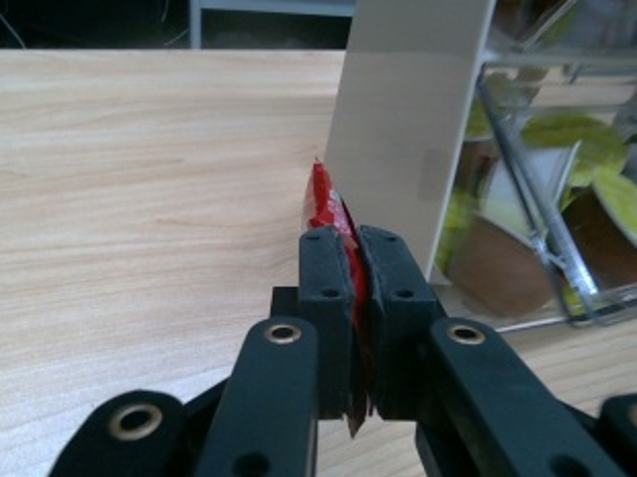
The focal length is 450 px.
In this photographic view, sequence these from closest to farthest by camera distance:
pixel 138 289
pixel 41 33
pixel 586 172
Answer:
pixel 586 172 → pixel 138 289 → pixel 41 33

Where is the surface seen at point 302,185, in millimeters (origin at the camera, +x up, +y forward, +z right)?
(35, 295, -11)

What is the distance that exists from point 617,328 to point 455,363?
9.39 inches

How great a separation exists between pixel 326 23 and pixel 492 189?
2292 millimetres

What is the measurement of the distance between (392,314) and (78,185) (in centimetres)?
23.9

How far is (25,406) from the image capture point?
165mm

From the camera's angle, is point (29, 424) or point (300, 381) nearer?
point (300, 381)

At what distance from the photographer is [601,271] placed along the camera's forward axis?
0.544 ft

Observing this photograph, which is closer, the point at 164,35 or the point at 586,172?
the point at 586,172

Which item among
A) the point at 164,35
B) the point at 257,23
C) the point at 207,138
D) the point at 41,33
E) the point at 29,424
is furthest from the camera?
the point at 257,23

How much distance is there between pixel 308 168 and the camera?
309mm

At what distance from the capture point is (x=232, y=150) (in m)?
0.31

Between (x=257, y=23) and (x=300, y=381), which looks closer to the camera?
(x=300, y=381)

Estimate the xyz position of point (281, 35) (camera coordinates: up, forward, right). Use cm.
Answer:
(98.3, 214.8, -18.1)

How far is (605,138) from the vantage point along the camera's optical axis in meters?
0.24

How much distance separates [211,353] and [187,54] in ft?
1.03

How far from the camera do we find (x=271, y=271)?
0.776ft

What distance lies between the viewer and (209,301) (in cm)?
21.5

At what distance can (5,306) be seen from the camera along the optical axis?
0.632ft

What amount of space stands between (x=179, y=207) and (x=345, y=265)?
0.19 metres

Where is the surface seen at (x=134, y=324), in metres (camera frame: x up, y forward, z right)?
(-0.039, 0.198, -0.084)

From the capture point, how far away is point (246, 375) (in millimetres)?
61

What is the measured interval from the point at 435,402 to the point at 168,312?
160 millimetres
